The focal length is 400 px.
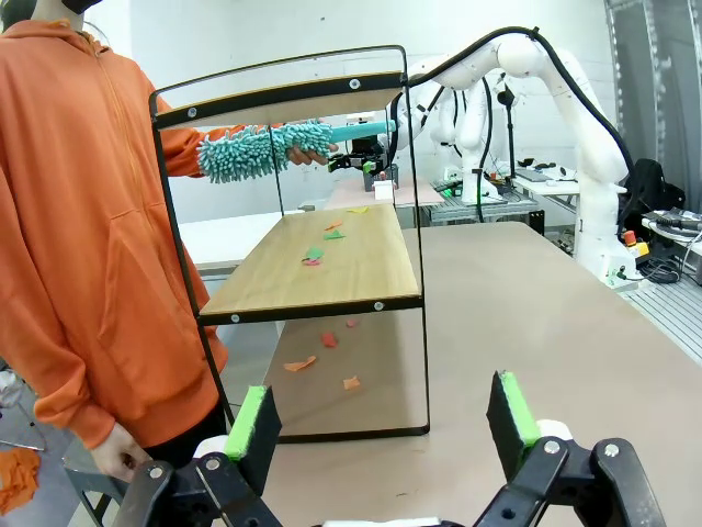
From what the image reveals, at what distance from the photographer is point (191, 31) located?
225.7 cm

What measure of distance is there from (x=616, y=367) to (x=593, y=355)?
4.1 centimetres

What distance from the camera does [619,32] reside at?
280.1 cm

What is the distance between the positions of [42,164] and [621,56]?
14.523 feet

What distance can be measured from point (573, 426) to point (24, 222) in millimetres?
613

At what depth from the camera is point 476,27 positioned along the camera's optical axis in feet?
10.13

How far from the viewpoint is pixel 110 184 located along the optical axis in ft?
1.31

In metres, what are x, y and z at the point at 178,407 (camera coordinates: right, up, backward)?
(-0.238, -0.189, -0.487)

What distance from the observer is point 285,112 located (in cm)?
33.9

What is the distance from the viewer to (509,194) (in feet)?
6.96

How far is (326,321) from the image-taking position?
65.2cm

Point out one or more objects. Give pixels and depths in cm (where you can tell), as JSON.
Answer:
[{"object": "tan table", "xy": [550, 320], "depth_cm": 56.5}, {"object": "teal duster", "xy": [262, 150]}, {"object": "orange hoodie", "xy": [88, 221], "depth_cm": 37.9}, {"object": "shelf", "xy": [318, 275], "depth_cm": 39.6}]

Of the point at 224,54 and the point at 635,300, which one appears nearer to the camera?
the point at 635,300

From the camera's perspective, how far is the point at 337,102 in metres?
0.32

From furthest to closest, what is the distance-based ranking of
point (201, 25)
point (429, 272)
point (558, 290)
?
point (201, 25)
point (429, 272)
point (558, 290)

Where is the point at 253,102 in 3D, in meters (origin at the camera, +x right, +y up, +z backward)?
(-0.074, 0.126, -0.276)

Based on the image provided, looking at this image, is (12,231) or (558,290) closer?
(12,231)

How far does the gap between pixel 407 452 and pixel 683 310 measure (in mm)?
876
